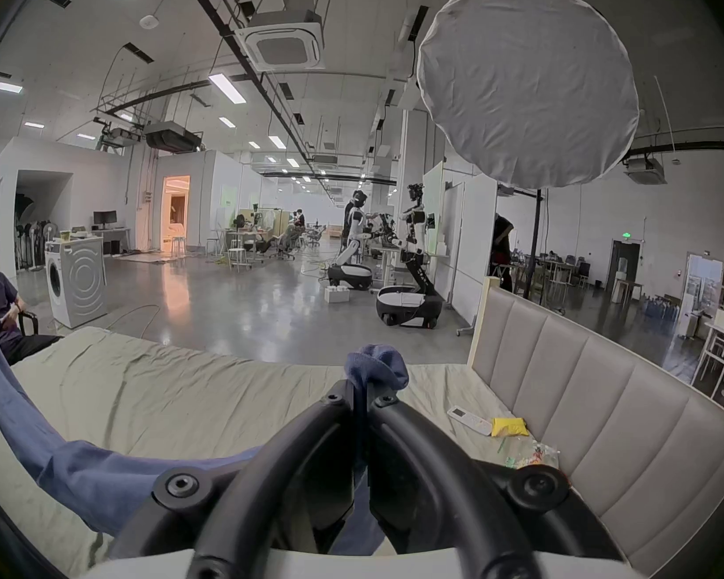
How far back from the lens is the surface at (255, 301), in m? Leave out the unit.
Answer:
3.1
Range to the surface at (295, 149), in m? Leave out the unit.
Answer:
6.8
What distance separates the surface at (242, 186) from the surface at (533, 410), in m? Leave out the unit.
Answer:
8.1
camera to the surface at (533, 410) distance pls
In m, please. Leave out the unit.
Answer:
0.6
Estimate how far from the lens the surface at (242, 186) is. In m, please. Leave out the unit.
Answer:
6.6
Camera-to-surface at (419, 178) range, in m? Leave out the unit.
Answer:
5.4
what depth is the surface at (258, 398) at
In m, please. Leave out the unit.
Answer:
0.7
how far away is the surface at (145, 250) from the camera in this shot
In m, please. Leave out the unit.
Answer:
5.5
